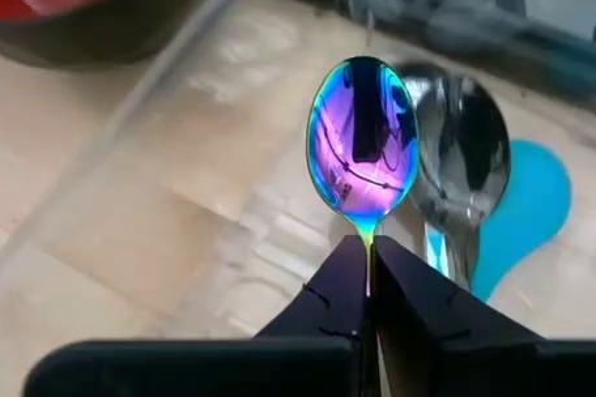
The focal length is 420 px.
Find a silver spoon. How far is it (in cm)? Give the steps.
Pixel: (463, 136)
Endpoints: (448, 72), (473, 274)
Span in the image = sqrt((473 - 448)^2 + (274 - 72)^2) = 204 px
Physical span ≈ 7.6 cm
Distance from the camera = focal length * physical span / span in the image = 420 * 7.6 / 204 = 15.6 cm
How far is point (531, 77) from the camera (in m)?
0.185
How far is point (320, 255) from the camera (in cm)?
17.2
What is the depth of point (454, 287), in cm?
7.5
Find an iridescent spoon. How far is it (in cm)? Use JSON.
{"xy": [362, 144], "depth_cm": 10.8}
